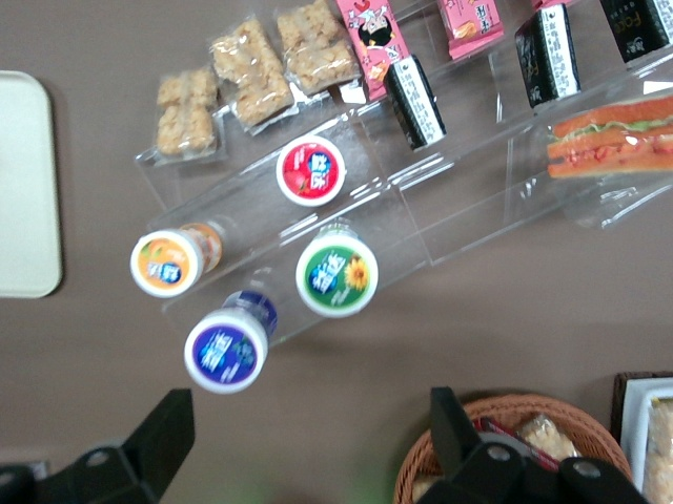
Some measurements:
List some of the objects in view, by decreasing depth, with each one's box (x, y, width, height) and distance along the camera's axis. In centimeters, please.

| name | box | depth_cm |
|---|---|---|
| white plastic tray | [0, 70, 62, 228] | 49.7 |
| packaged sandwich | [518, 414, 62, 48] | 49.6 |
| white plastic tray | [620, 378, 53, 113] | 49.2 |
| clear plastic tray | [149, 0, 524, 343] | 48.9 |
| brown wicker basket | [394, 395, 238, 109] | 48.7 |
| packaged sandwich | [156, 68, 62, 92] | 44.1 |
| packaged sandwich | [210, 18, 84, 112] | 43.9 |
| packaged sandwich | [277, 0, 84, 96] | 42.4 |
| pink snack packet | [437, 0, 67, 59] | 40.4 |
| pink snack packet | [335, 0, 75, 100] | 40.3 |
| black snack packet | [384, 55, 62, 95] | 33.9 |
| black snack packet | [515, 4, 65, 104] | 33.6 |
| white lidded bottle | [129, 223, 93, 75] | 33.0 |
| white lidded bottle | [184, 291, 94, 103] | 27.6 |
| packaged sandwich | [547, 94, 126, 84] | 27.3 |
| white lidded bottle | [295, 224, 84, 94] | 27.0 |

